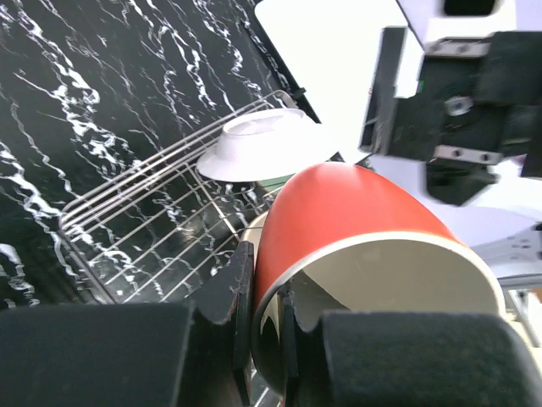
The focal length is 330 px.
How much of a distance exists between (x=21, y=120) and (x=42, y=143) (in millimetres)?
33

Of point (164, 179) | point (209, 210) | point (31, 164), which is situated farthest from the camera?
point (209, 210)

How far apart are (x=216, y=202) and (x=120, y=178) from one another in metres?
0.15

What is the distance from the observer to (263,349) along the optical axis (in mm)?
105

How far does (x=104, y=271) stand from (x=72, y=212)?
80 mm

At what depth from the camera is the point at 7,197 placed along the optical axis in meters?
0.35

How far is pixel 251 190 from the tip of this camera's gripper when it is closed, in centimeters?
44.4

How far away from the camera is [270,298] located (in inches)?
3.98

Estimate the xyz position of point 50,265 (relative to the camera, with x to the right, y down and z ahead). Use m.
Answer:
(-0.246, 0.066, 0.362)

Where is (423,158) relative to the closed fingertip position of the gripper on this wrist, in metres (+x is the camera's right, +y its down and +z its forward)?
(0.125, -0.059, 0.118)

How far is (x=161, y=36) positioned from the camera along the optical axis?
554 mm

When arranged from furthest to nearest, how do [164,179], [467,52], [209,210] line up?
[209,210] → [164,179] → [467,52]

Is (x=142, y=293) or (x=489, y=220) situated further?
(x=489, y=220)

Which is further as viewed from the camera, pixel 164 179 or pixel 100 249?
pixel 164 179

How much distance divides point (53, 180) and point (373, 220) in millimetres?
411

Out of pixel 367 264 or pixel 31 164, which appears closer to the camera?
pixel 367 264

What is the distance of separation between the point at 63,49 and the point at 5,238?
0.862 feet

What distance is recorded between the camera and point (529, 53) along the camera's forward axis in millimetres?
232

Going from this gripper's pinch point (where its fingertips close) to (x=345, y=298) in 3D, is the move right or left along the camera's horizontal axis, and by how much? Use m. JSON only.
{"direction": "right", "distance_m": 0.037}

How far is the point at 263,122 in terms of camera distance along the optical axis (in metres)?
0.45

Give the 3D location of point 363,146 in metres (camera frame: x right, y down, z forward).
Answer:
(0.075, -0.050, 0.271)

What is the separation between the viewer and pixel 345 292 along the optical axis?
0.527 ft

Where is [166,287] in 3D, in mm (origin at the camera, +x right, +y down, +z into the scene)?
(-141, 109, 440)

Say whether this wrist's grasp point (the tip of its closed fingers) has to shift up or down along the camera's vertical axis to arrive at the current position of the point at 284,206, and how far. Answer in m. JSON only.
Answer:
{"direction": "up", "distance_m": 0.019}

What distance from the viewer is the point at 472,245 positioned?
86.7 cm

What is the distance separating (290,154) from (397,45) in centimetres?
17.3

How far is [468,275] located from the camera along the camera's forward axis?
10.8 centimetres
